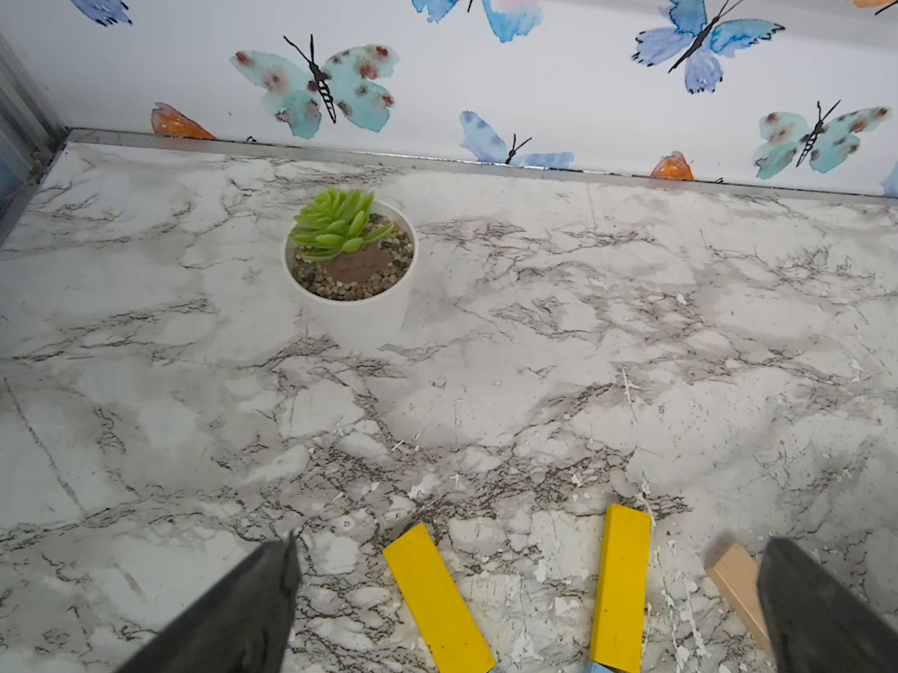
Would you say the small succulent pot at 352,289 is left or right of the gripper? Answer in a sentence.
The small succulent pot at 352,289 lies to the gripper's left.
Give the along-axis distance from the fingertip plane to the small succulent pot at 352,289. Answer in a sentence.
Along where the gripper points, the separation between its tips and the small succulent pot at 352,289 is 22.8 cm.
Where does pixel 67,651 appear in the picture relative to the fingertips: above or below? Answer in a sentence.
Pixel 67,651 appears below the fingertips in the picture.
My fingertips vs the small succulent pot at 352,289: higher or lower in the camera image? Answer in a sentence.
In the camera image, the fingertips appear lower than the small succulent pot at 352,289.
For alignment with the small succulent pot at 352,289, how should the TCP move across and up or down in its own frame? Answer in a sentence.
To center the small succulent pot at 352,289 on the tool axis, the gripper moves 11.3 cm to the left and 6.0 cm down.
